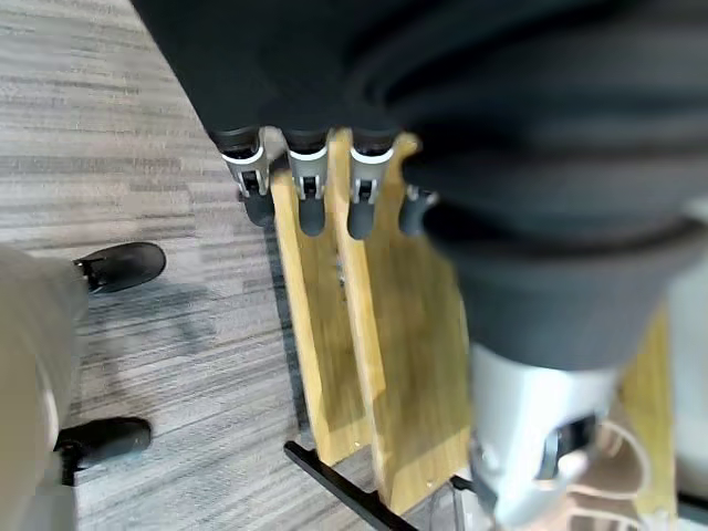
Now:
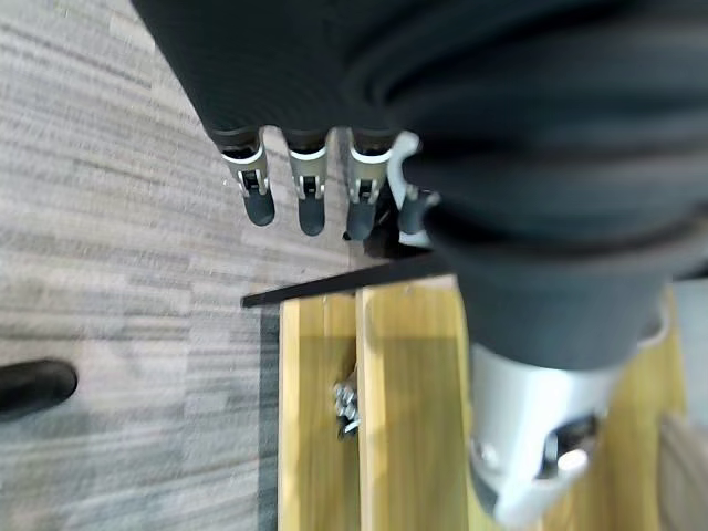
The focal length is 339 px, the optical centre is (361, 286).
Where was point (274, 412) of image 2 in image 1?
[285, 292]
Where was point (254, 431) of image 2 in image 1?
[273, 308]
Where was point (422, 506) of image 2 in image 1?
[406, 335]
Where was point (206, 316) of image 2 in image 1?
[207, 213]
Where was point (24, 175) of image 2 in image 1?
[16, 103]
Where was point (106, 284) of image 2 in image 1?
[112, 192]
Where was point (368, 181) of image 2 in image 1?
on the gripper
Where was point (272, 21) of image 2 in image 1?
on the gripper
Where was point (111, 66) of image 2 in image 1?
out of view
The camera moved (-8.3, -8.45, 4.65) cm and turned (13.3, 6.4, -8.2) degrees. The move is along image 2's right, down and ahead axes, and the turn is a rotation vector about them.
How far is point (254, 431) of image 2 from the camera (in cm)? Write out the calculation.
Match in image 1: (273, 308)
Lens distortion: small
With the camera's turn undone = (273, 308) rotated by (-13.3, -6.4, 8.2) degrees = (218, 375)
Parallax in y = 375 - 431 = -56 px
Pixels from centre = 375 - 286 = 89 px
Depth = (focal length · move down - pixels from centre · move ahead) / parallax = (339 · (-8.45) - 89 · 4.65) / (-56) = (-2864.55 - 413.85) / (-56) = -3278.4 / (-56) = 58.5 cm
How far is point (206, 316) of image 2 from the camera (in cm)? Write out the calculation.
Match in image 1: (207, 213)
Lens distortion: small
With the camera's turn undone = (207, 213) rotated by (-13.3, -6.4, 8.2) degrees = (171, 266)
Parallax in y = 266 - 316 = -50 px
Pixels from centre = 266 - 286 = -20 px
Depth = (focal length · move down - pixels from centre · move ahead) / parallax = (339 · (-8.45) - (-20) · 4.65) / (-50) = (-2864.55 - (-93)) / (-50) = -2771.55 / (-50) = 55.4 cm
